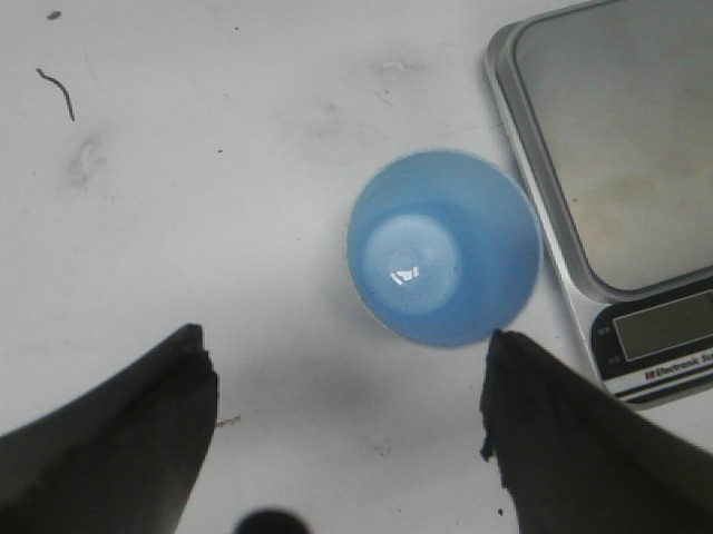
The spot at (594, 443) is eight inches above the table.
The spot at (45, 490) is eight inches above the table.
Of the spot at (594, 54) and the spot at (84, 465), the spot at (594, 54) is lower.
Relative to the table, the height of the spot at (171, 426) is seven inches.
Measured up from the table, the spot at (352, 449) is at zero inches.
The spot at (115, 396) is eight inches above the table.
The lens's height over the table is eleven inches.
